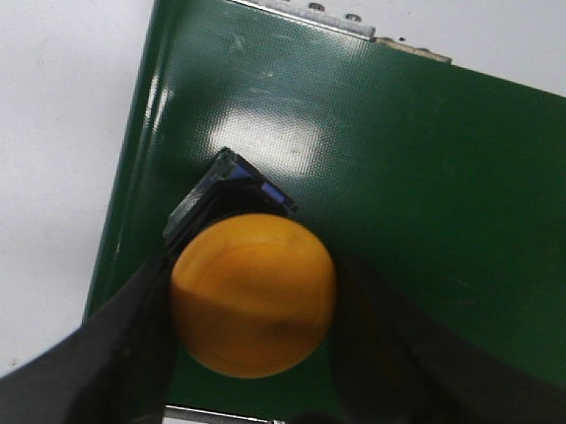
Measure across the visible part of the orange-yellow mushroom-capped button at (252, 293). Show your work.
True size: about 3.7 cm
Edges: (252, 214), (252, 377)
Apparent size = 377 - 214 = 163 px
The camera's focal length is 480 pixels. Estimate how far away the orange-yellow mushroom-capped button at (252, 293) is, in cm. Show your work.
Depth = focal length * true size / apparent size = 480 * 3.7 / 163 = 10.9 cm
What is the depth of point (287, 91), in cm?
17.7
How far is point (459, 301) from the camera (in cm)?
19.6
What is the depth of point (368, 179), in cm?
18.5
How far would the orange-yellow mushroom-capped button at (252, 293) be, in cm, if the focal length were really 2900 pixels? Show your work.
Depth = focal length * true size / apparent size = 2900 * 3.7 / 163 = 65.8 cm
